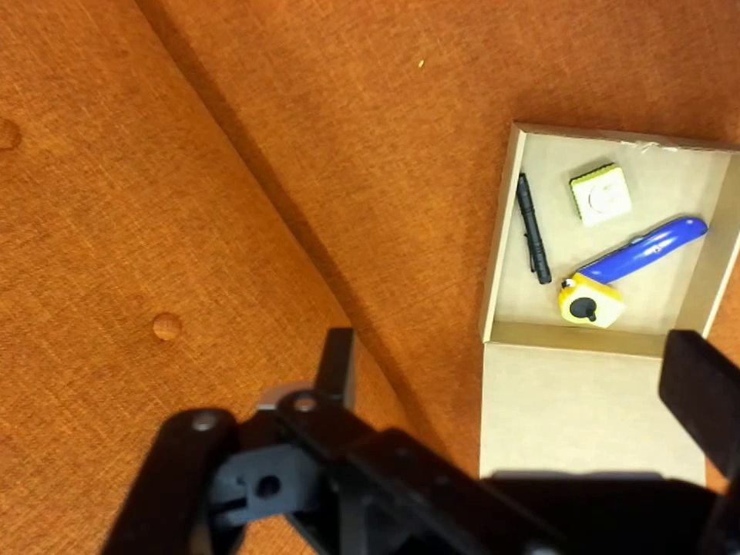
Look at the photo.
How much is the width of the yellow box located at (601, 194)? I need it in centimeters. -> 5.3 cm.
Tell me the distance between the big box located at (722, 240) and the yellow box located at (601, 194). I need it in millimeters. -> 142 mm.
